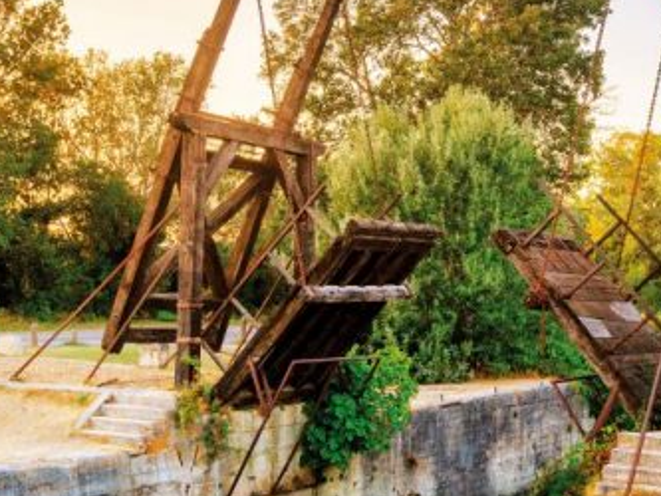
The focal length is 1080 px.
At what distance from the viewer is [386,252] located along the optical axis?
14075 mm

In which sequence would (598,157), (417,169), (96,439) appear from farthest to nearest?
(598,157)
(417,169)
(96,439)

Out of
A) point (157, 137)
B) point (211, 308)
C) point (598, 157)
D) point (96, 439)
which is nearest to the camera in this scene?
point (96, 439)

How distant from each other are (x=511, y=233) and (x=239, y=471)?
479 cm

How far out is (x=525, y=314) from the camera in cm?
2557

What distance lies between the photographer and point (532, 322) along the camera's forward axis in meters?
25.8

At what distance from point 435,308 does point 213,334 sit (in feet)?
24.3

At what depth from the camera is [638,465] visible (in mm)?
12353

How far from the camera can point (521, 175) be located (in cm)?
2572

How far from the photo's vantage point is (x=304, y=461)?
617 inches

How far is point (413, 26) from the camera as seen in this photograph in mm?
32950

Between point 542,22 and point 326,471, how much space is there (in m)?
19.9

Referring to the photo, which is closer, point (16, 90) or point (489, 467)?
point (489, 467)

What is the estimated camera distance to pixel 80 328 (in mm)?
36645

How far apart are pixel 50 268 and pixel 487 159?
65.6 feet

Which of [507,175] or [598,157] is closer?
[507,175]

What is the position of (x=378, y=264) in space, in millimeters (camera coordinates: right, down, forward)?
(641, 219, 14273)

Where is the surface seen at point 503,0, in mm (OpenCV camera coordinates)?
(5285, -7575, 32426)

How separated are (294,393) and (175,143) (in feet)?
13.6

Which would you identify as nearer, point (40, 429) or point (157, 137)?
point (40, 429)

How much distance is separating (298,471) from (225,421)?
69.1 inches

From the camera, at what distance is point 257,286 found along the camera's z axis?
39753 mm

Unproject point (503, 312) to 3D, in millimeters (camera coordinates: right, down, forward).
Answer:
(4019, 1498, 24850)
